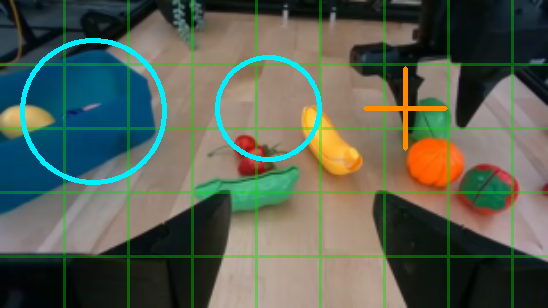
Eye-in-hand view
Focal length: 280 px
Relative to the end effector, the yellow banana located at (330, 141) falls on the right.
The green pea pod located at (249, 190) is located 13.2 centimetres from the end effector's fingertips.
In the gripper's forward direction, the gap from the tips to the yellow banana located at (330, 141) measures 16.8 centimetres.
